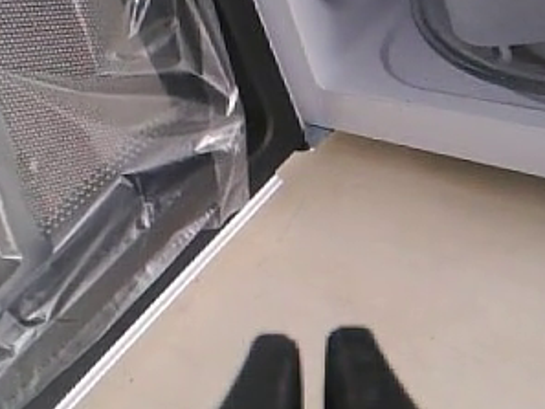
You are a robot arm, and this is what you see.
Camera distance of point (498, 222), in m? Its depth is about 0.447 m.
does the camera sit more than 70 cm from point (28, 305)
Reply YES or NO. NO
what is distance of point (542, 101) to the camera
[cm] Roughly 41.7 cm.
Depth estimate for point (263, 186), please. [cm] Approximately 49.3 cm.
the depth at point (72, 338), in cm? Looks like 43.2 cm.
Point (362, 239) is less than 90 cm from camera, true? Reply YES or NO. YES
